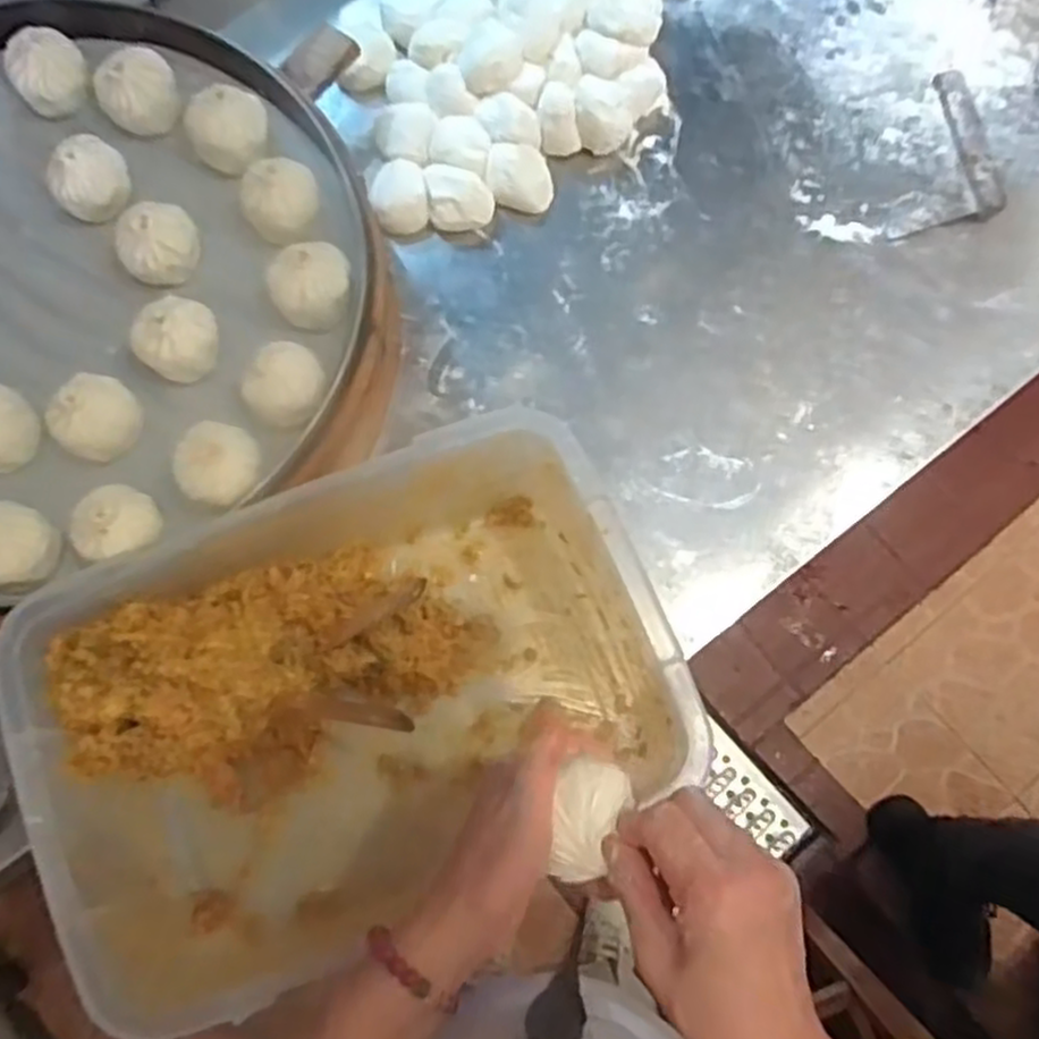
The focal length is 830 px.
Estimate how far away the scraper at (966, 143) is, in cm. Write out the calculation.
Opposite edges: (943, 71), (943, 227)
Actual span ~ 14.0 cm
Span in the image = 227 - 71 = 156 px
Distance = focal length * actual span / span in the image = 830 * 14.0 / 156 = 74.5 cm
